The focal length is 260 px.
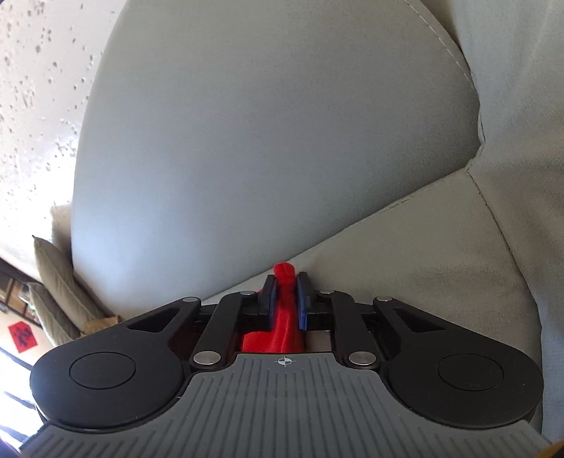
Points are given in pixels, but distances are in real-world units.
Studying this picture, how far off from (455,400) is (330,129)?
0.124 m

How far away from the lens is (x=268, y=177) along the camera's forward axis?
15.5cm

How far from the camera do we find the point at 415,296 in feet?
0.347

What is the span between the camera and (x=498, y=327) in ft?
0.232

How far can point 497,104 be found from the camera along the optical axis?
79mm

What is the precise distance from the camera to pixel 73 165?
1.240 ft

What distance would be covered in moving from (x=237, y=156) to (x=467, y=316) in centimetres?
14.8

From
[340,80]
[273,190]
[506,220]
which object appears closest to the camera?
[506,220]

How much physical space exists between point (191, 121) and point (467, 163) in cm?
16.2

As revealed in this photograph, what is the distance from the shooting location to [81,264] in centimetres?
47.4

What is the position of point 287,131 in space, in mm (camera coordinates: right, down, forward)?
(0, -49, 135)

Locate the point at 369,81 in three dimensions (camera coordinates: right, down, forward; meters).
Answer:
(0.038, -0.066, 0.106)

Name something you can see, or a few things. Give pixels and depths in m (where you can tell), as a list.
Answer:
- side cushion (521, 175)
- grey backrest (267, 140): 0.142 m
- red cloth (283, 278): 0.128 m

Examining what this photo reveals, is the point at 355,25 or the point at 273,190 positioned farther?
the point at 273,190

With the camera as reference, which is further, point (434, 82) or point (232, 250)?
point (232, 250)

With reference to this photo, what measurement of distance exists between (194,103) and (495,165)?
16.8 cm

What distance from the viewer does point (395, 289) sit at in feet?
0.379

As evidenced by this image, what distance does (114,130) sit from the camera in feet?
0.591
